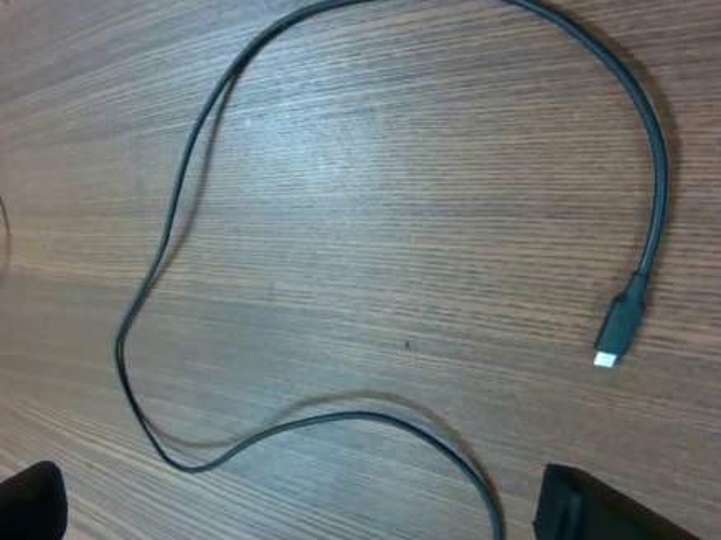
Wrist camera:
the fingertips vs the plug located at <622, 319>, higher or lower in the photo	lower
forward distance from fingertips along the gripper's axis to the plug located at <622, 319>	4.6 inches
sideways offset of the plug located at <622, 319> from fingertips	right: 4.8 inches
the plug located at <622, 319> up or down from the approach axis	down
